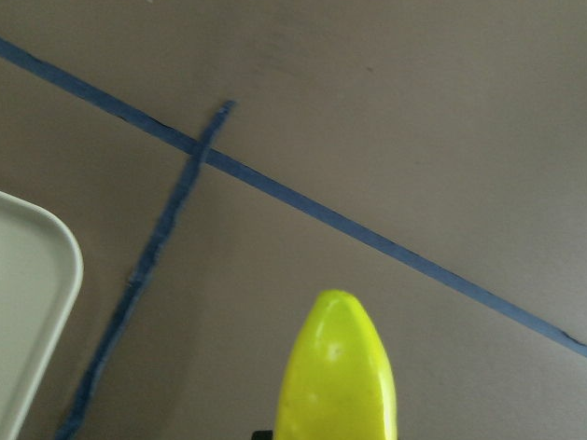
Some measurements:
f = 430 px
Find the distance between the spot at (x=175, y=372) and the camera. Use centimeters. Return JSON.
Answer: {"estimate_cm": 24.7}
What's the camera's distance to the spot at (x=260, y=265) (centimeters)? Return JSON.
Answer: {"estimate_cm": 26.8}
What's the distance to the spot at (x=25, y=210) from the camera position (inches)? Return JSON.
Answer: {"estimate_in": 9.0}
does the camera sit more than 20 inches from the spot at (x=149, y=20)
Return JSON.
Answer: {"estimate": false}
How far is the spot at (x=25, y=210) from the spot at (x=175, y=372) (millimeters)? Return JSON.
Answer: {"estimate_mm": 120}
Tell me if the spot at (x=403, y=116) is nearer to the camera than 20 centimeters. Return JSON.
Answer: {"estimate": false}
